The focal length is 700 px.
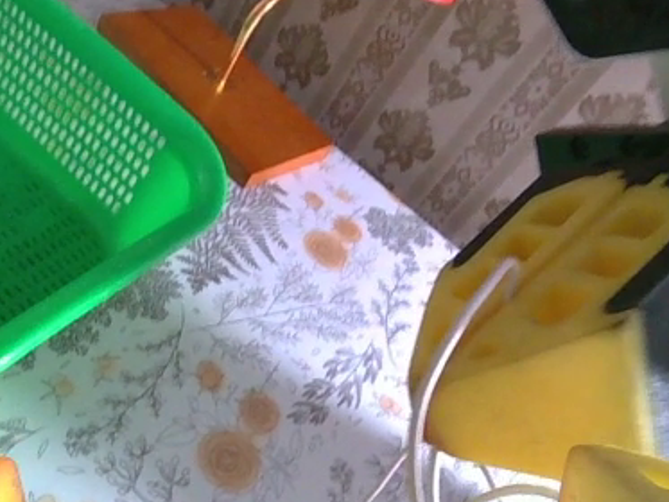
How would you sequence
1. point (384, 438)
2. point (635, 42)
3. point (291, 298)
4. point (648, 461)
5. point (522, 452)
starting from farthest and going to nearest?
point (291, 298), point (384, 438), point (635, 42), point (522, 452), point (648, 461)

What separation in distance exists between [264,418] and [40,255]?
0.571 ft

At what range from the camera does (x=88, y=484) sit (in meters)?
0.356

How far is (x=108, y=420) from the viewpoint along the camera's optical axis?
384 mm

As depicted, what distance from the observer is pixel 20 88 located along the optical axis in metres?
0.461

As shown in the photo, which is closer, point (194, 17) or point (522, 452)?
point (522, 452)

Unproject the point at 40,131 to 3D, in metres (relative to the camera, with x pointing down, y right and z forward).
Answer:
(-0.082, -0.203, 0.466)

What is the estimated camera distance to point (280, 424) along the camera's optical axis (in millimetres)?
444

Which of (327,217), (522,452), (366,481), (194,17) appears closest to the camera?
(522,452)

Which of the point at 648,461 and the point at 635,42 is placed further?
the point at 635,42

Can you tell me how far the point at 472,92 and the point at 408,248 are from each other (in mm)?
166

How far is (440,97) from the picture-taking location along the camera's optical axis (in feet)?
2.261

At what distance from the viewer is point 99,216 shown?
1.516 ft

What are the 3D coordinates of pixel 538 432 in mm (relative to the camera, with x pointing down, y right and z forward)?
(31, 35, 123)

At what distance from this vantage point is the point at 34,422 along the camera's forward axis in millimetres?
362

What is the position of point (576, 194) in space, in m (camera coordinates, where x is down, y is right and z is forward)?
(-0.012, 0.051, 0.152)

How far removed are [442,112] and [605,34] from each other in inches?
21.59

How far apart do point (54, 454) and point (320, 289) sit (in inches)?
9.55

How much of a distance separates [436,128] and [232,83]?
210mm

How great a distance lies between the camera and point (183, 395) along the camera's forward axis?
421 mm

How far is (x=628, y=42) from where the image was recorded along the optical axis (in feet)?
0.505

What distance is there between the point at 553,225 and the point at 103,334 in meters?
0.334

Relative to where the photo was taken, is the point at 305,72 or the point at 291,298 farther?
the point at 305,72
